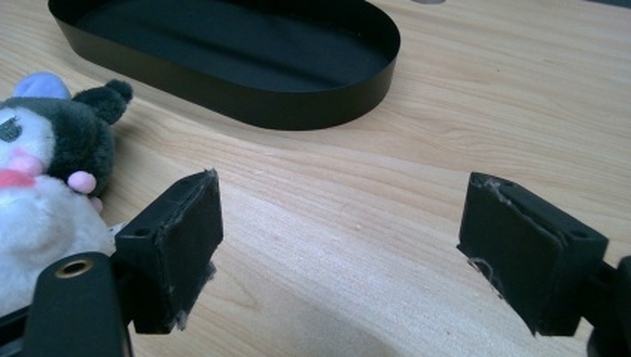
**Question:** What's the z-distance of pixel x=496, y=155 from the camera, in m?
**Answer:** About 0.202 m.

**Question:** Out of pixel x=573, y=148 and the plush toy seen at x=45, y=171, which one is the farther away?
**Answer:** Pixel x=573, y=148.

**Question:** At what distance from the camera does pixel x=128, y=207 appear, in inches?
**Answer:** About 6.6 in.

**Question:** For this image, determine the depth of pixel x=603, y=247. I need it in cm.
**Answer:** About 6.2 cm.

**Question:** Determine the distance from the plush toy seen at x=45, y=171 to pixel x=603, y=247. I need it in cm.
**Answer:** About 17.9 cm.

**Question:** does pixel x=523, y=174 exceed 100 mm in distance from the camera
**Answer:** Yes.

